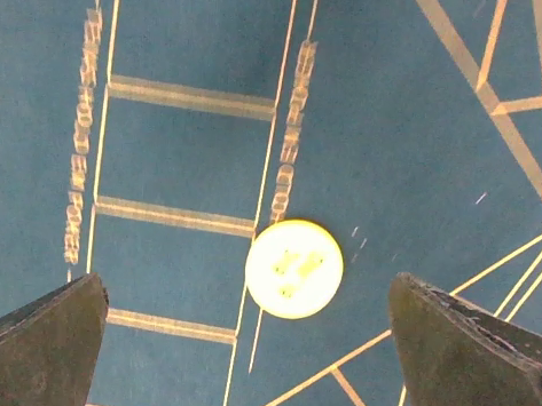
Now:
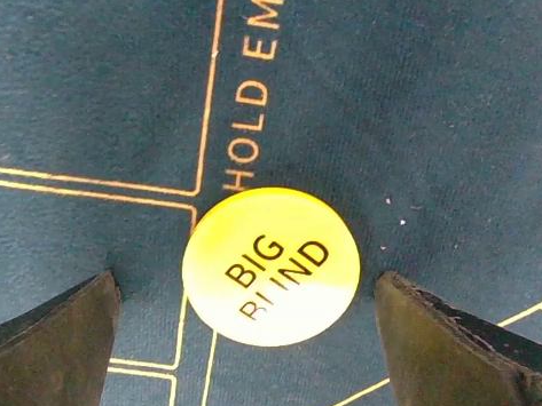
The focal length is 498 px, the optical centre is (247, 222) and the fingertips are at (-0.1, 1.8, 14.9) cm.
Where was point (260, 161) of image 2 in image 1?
[289, 207]
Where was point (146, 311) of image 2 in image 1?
[222, 296]
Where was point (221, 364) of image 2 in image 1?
[264, 331]
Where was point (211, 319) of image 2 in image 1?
[260, 300]
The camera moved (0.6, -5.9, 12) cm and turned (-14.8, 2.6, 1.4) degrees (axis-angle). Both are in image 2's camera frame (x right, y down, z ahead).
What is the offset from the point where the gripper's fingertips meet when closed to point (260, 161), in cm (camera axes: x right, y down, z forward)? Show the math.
Same point in image 1: (289, 207)
Lens distortion: small
Corrected for the turn = (289, 207) rotated by (14.8, -2.6, -1.4) degrees = (265, 74)
Shift in y = 74 - 161 = -87 px
Pixels from centre = 74 - 222 = -148 px
Depth = (focal length * move down - pixels from centre * move ahead) / shift = (498 * (-5.9) - (-148) * 12) / (-87) = (-2938.2 - (-1776)) / (-87) = -1162.2 / (-87) = 13.4 cm
Right of the camera = (x - centre x) * depth / focal length = (260 - 247) * 13.4 / 498 = 0.3 cm
Down from the camera = (y - centre y) * depth / focal length = (161 - 222) * 13.4 / 498 = -1.6 cm
From the fingertips = (right, down, depth) - fingertips = (0.3, -1.6, 13.4) - (-0.1, 1.8, 14.9) = (0.4, -3.4, -1.5) cm
Between the fingers? no
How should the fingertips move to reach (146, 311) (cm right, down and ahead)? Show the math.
Same point in image 1: (222, 296)
Lens distortion: small
Corrected for the turn = (222, 296) rotated by (14.8, -2.6, -1.4) degrees = (200, 167)
Shift in y = 167 - 311 = -144 px
Pixels from centre = 167 - 222 = -55 px
Depth = (focal length * move down - pixels from centre * move ahead) / shift = (498 * (-5.9) - (-55) * 12) / (-144) = (-2938.2 - (-660)) / (-144) = -2278.2 / (-144) = 15.8 cm
Right of the camera = (x - centre x) * depth / focal length = (146 - 247) * 15.8 / 498 = -3.2 cm
Down from the camera = (y - centre y) * depth / focal length = (311 - 222) * 15.8 / 498 = 2.8 cm
From the fingertips = (right, down, depth) - fingertips = (-3.2, 2.8, 15.8) - (-0.1, 1.8, 14.9) = (-3.1, 1.0, 0.9) cm
Between the fingers? maybe
